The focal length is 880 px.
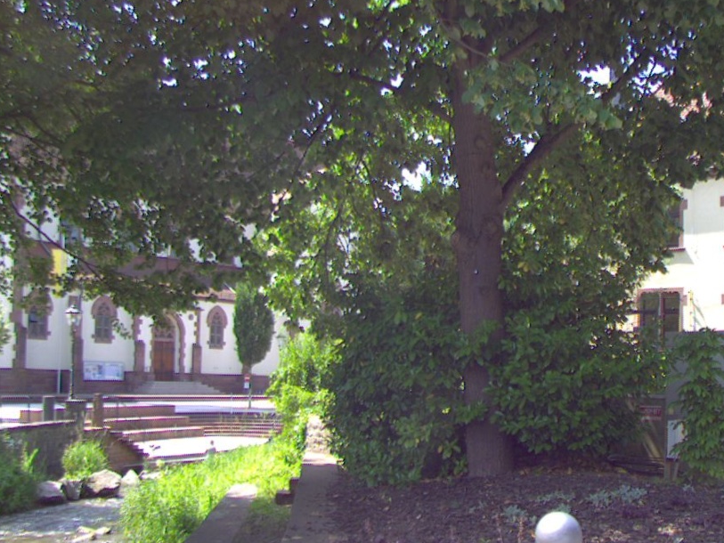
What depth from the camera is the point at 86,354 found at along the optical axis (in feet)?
183

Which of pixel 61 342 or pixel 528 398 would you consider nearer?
pixel 528 398

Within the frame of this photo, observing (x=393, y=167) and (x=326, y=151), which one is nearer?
(x=326, y=151)

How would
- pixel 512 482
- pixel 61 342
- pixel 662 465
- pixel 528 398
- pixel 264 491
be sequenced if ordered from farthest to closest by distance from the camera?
1. pixel 61 342
2. pixel 264 491
3. pixel 662 465
4. pixel 528 398
5. pixel 512 482

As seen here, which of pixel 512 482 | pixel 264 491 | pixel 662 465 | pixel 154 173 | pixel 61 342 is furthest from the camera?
pixel 61 342

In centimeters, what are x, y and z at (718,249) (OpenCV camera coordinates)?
(1227, -75, 2986)

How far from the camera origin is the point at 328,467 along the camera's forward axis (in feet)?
42.3

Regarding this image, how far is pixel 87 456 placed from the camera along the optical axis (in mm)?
24055

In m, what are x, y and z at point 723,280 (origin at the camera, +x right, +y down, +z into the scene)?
(12.43, 0.30, 29.65)

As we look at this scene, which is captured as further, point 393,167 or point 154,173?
point 393,167

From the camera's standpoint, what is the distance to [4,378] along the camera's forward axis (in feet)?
164

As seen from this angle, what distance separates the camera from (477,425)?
9.72 metres

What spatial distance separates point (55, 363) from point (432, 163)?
44674mm

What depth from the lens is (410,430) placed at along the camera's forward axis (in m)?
9.82

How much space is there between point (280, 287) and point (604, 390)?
7149mm

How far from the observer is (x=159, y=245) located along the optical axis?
45.2ft

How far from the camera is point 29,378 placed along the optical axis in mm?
53091

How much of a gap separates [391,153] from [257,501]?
5741 mm

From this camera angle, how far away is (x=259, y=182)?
1334 cm

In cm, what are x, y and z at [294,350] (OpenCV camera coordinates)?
(-144, 164, 1914)

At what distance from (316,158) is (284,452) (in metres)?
6.35

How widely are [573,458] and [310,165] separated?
5750 millimetres

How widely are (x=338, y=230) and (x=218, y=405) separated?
33.8 m
